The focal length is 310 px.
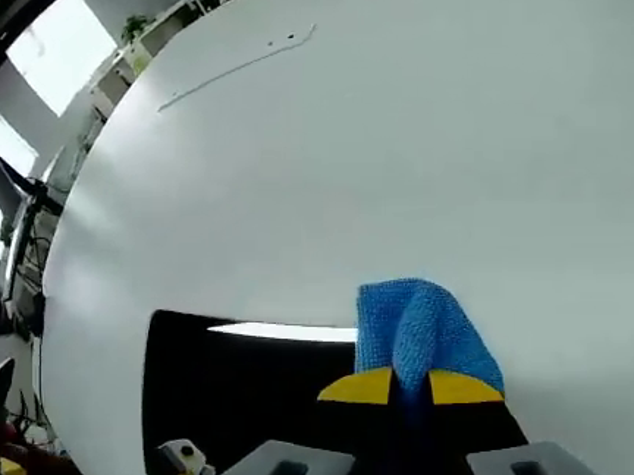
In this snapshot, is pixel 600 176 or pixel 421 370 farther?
pixel 600 176

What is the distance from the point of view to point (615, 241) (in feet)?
0.324

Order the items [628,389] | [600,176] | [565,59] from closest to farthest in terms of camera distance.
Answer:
[628,389] < [600,176] < [565,59]

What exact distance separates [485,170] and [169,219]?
9.75 inches

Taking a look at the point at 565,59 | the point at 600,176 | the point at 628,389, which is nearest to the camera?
the point at 628,389

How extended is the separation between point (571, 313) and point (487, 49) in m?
0.212

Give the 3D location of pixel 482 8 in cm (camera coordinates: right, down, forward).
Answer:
(15.1, -23.9, 21.7)

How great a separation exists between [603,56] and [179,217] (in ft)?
1.269

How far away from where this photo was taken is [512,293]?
0.383 feet

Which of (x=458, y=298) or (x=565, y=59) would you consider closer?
(x=458, y=298)

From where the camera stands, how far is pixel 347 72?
23.7 centimetres

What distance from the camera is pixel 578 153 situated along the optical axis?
0.125 meters

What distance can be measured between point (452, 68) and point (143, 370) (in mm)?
332

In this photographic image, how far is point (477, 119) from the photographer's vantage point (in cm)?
16.3

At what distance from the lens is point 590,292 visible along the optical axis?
98 mm

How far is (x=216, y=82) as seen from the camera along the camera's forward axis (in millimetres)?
343

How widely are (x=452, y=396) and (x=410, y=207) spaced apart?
105 millimetres

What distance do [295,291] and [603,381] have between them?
0.163 m

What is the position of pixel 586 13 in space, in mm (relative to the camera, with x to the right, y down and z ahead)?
(260, -244, 162)

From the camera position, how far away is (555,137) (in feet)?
0.444

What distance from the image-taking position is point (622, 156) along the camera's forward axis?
10.9cm

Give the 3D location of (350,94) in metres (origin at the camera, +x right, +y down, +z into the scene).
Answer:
(0.021, -0.111, 0.221)

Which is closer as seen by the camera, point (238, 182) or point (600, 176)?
point (600, 176)
